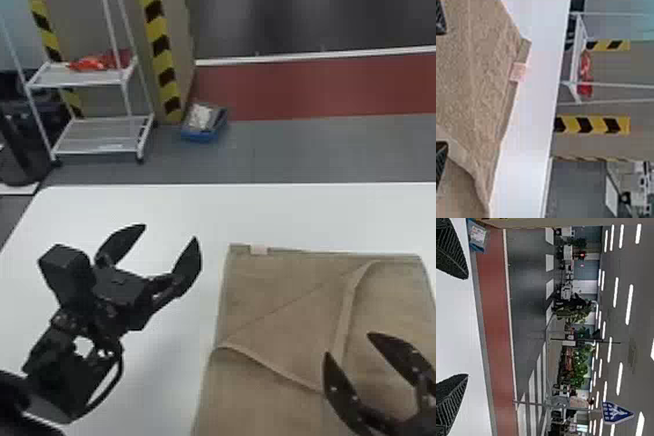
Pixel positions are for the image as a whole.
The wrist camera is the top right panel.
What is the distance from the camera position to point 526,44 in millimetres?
451

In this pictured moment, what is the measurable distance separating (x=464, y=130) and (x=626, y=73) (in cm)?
215.9

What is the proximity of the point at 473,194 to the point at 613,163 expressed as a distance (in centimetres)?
676.1

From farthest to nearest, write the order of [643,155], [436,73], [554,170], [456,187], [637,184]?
[637,184] → [554,170] → [643,155] → [456,187] → [436,73]

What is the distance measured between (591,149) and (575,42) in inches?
36.52

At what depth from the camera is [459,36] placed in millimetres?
286

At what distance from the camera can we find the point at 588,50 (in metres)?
2.509

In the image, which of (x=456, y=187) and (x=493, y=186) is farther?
(x=493, y=186)

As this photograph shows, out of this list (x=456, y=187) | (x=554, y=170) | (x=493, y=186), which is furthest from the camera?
(x=554, y=170)

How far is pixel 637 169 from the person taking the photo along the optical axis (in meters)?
8.193

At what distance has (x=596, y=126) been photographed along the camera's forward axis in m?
2.269

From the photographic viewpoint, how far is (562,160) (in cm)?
365.1

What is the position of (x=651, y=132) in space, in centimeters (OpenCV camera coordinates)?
(70.6, 15.2, 218.8)

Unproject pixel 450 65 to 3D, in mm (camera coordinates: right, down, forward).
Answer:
(-77, -36, 279)

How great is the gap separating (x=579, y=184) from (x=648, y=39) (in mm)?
2462

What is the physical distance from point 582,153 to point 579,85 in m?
0.861

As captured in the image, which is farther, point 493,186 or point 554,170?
point 554,170

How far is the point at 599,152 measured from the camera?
8.932 feet

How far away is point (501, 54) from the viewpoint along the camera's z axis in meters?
0.398

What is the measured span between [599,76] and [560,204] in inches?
66.60

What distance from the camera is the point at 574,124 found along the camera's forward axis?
2.320 m

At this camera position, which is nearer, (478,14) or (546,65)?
(478,14)

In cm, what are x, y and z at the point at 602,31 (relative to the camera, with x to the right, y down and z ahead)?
(45.2, -61.0, 258.9)
